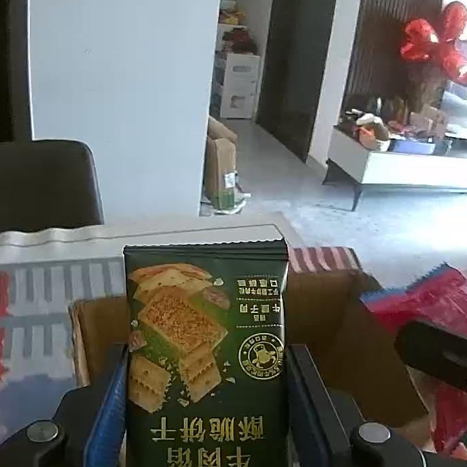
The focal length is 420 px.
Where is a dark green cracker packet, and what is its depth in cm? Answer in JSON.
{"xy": [206, 410], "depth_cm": 10.2}
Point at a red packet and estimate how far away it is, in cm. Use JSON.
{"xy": [443, 297], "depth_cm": 14.4}
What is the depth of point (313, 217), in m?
2.243
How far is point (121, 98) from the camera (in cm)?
126.3
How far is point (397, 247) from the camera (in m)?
2.081
